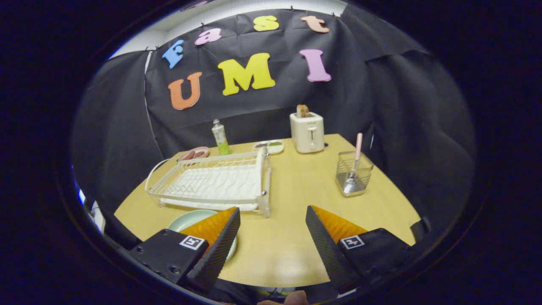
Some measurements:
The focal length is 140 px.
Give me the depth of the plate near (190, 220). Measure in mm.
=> 275
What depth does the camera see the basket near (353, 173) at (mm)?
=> 299
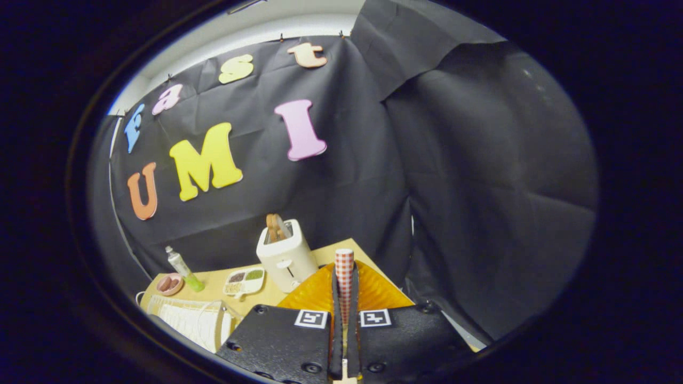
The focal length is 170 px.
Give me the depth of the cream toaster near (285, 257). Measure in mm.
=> 343
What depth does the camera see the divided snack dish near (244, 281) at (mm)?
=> 450
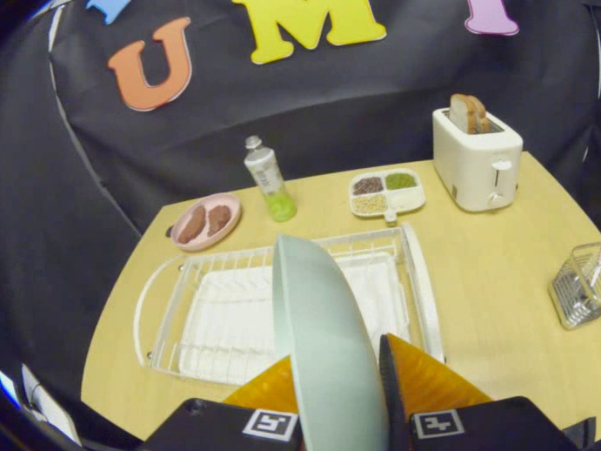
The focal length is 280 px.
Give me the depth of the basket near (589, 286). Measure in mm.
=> 199
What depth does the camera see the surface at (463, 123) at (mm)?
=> 445
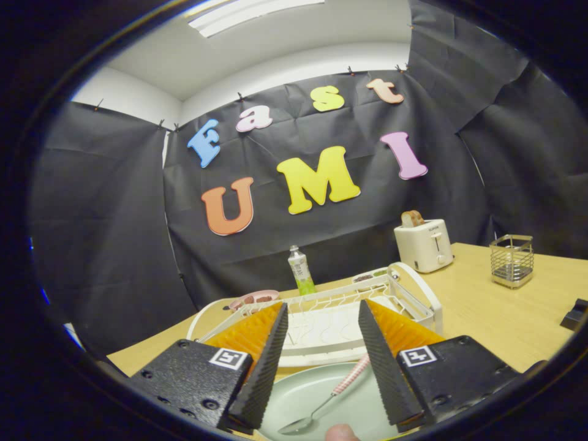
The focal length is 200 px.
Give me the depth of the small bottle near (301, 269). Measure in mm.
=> 622
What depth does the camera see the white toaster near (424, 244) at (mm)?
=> 483
